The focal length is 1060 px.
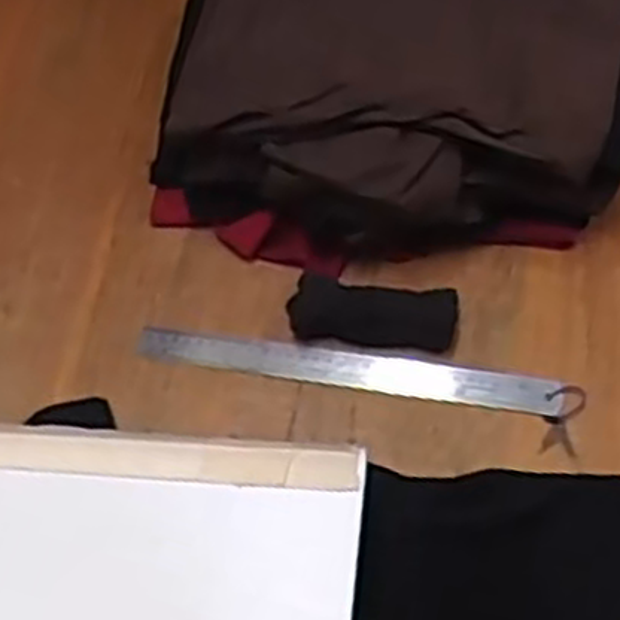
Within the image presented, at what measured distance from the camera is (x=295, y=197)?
2.673 feet

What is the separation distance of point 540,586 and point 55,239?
1.573 feet

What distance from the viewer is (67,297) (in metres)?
0.868

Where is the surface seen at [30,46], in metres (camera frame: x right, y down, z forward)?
(-0.252, -0.239, 1.002)

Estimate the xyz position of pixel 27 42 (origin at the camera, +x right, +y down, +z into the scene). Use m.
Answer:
(-0.255, -0.244, 1.004)

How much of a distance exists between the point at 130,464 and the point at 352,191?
0.940 ft

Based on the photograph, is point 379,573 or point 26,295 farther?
point 26,295

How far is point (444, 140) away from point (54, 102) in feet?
1.253

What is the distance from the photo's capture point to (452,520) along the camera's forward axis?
69.9cm

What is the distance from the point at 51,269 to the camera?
88.5 centimetres

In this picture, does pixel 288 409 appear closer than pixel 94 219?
Yes

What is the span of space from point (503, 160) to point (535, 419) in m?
0.192

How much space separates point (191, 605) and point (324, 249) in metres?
0.354

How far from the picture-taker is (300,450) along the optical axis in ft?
1.975

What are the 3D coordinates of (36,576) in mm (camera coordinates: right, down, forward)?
(-142, 140, 577)

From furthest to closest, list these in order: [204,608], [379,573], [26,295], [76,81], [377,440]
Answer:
1. [76,81]
2. [26,295]
3. [377,440]
4. [379,573]
5. [204,608]

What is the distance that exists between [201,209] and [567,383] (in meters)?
0.320

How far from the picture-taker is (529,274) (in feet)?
2.723

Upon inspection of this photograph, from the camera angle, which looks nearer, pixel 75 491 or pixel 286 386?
pixel 75 491

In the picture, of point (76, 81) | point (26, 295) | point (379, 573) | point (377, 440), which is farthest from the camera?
point (76, 81)

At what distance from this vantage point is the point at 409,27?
80.7 centimetres

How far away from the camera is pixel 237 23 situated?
849mm

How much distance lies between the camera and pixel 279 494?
58.7 centimetres
